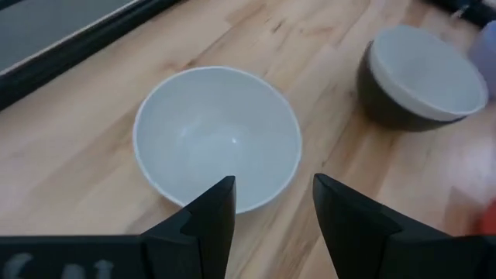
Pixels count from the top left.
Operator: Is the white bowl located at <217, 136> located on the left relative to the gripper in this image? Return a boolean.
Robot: True
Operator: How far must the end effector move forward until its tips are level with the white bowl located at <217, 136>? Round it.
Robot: 7 inches.
